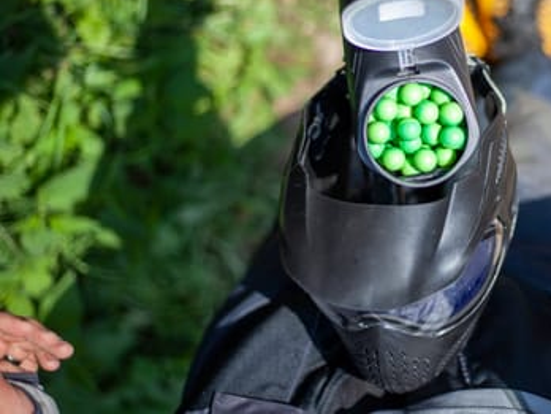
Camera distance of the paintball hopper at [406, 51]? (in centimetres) About 77.7 cm.
